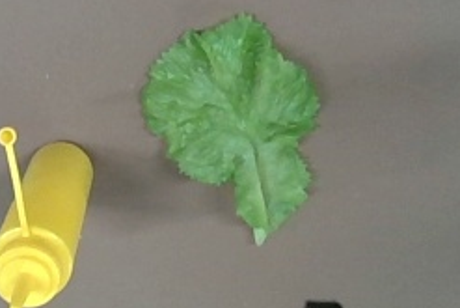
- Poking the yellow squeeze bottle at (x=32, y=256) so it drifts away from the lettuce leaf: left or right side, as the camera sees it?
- right
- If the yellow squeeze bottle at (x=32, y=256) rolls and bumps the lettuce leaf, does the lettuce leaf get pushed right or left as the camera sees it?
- right
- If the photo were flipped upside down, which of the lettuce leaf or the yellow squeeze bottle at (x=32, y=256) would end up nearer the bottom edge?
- the lettuce leaf
